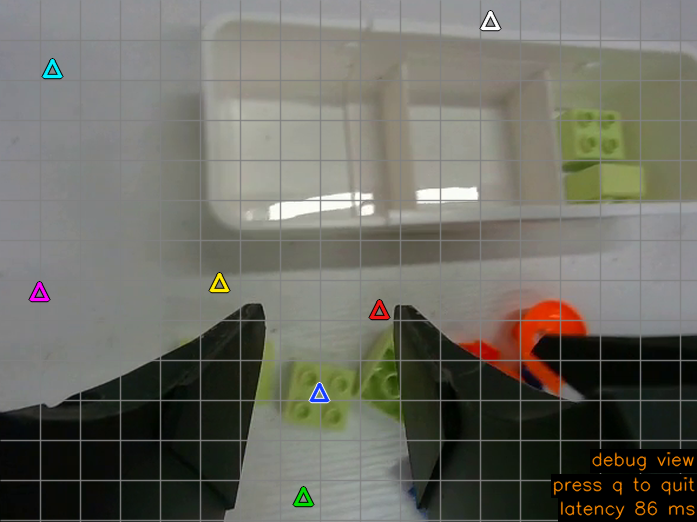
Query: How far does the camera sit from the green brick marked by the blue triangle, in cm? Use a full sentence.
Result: The range from the camera to the green brick marked by the blue triangle is 23.1 centimetres.
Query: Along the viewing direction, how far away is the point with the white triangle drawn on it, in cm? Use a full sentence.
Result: Along the camera's viewing axis, the point with the white triangle drawn on it is 30.5 centimetres out.
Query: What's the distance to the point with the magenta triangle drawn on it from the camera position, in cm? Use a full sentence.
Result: By my estimate, the point with the magenta triangle drawn on it is 22.6 centimetres from the camera.
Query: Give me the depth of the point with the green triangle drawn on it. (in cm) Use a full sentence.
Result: The point with the green triangle drawn on it is at a depth of 24.2 centimetres.
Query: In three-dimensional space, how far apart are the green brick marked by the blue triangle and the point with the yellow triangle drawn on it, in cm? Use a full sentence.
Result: The segment joining the green brick marked by the blue triangle and the point with the yellow triangle drawn on it has a length of 7.8 centimetres.
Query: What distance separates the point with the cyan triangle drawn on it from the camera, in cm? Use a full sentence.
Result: By my estimate, the point with the cyan triangle drawn on it is 24.0 centimetres from the camera.
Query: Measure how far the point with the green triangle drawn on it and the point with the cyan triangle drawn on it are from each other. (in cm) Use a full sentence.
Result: Between the point with the green triangle drawn on it and the point with the cyan triangle drawn on it, the distance is 26.0 centimetres.
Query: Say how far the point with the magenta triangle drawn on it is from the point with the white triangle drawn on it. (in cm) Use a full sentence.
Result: The segment joining the point with the magenta triangle drawn on it and the point with the white triangle drawn on it has a length of 31.2 centimetres.
